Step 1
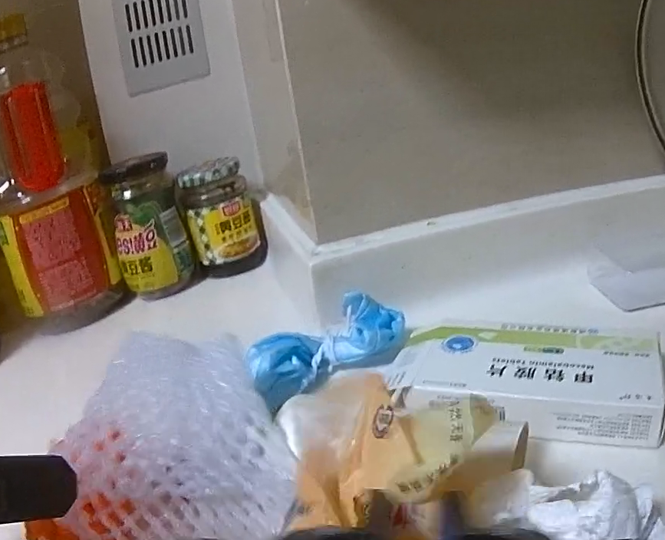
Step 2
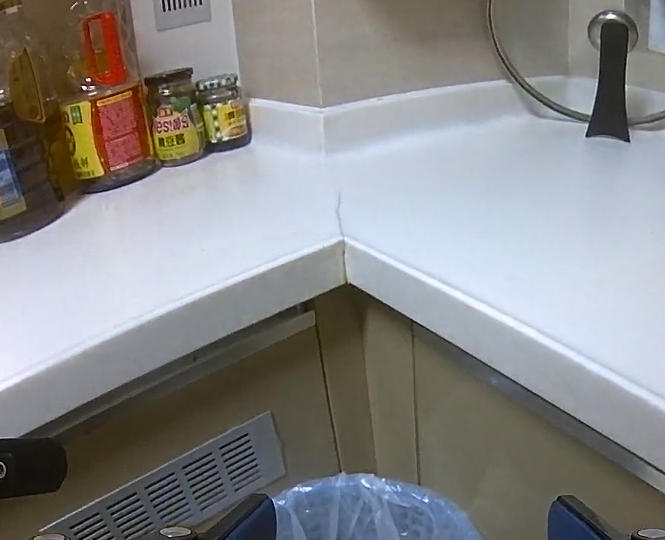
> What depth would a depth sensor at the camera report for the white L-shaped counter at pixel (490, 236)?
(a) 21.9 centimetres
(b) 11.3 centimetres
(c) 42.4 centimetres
(c) 42.4 centimetres
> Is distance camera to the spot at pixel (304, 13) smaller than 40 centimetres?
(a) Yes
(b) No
(b) No
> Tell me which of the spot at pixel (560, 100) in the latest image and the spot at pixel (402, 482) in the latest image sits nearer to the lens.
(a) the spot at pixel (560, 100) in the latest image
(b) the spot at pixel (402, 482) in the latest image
(b) the spot at pixel (402, 482) in the latest image
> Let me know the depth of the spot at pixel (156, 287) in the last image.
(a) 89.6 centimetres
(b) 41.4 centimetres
(b) 41.4 centimetres
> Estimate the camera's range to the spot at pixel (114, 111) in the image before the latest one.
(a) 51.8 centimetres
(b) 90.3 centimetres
(a) 51.8 centimetres
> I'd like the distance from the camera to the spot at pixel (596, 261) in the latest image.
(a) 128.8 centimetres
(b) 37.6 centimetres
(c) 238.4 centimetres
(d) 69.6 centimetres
(b) 37.6 centimetres
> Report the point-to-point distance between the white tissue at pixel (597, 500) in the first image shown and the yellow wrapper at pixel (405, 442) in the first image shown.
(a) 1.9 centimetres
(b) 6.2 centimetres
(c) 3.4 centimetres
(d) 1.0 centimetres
(b) 6.2 centimetres
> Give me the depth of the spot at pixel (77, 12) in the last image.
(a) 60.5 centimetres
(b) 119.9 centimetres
(a) 60.5 centimetres
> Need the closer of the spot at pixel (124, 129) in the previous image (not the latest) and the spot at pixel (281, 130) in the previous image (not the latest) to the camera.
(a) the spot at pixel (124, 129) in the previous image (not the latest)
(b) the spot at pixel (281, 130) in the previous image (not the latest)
(b) the spot at pixel (281, 130) in the previous image (not the latest)
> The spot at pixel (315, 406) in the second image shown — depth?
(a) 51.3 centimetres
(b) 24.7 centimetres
(a) 51.3 centimetres
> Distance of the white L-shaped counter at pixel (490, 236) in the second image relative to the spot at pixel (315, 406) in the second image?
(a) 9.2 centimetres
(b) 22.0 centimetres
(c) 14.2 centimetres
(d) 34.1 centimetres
(b) 22.0 centimetres
